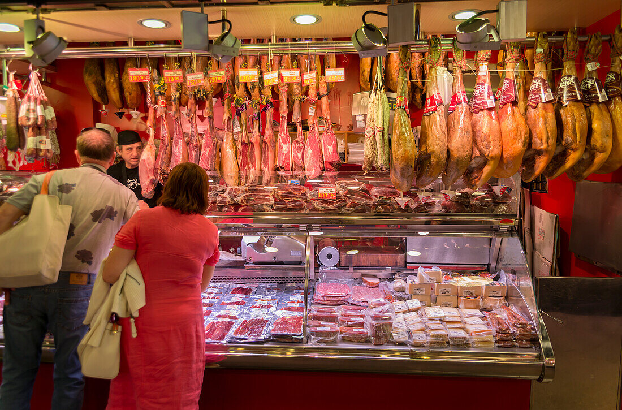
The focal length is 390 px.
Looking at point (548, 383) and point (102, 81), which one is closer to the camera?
point (548, 383)

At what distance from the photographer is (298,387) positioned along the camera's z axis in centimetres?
271

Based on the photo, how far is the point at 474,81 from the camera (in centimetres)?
370

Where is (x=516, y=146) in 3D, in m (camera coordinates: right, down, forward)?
(1.45, -0.42, 2.73)

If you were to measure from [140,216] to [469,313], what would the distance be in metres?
2.48

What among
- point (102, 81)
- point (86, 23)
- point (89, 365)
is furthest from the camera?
point (102, 81)

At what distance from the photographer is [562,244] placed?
400 cm

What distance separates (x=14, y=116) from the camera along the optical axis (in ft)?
12.1

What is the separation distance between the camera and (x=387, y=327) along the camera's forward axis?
281 cm

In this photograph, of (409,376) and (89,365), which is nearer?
(89,365)

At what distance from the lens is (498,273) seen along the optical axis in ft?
10.7

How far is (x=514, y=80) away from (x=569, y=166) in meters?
0.78

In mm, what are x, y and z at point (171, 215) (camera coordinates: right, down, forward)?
(-817, 63, 2264)

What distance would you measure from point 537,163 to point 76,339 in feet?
11.4

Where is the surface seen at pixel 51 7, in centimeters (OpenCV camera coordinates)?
(-187, -143, 278)

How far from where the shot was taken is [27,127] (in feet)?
12.3

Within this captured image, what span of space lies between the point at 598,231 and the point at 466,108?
1.67 meters

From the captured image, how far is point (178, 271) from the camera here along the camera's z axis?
228 cm

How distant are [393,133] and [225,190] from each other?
59.3 inches

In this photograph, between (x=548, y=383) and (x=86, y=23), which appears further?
(x=86, y=23)

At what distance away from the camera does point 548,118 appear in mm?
2779

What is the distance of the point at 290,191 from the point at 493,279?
73.1 inches

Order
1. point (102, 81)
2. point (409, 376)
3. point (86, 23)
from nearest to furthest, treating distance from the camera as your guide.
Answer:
point (409, 376), point (86, 23), point (102, 81)
